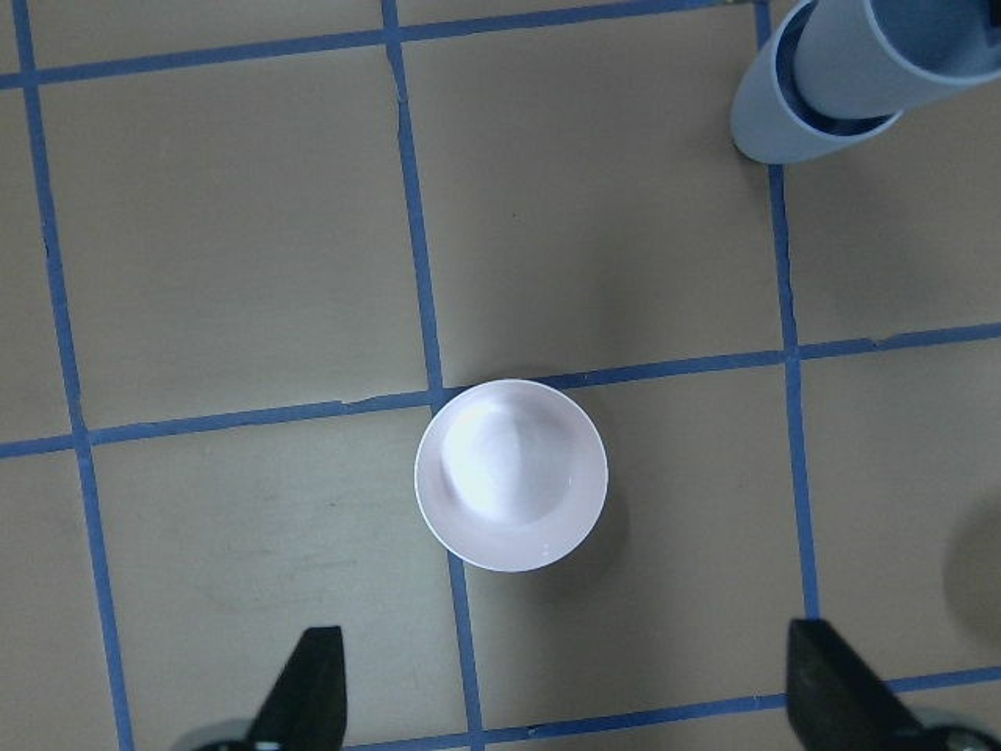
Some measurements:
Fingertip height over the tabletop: 33.1 cm.
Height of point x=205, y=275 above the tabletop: 0.0 cm.
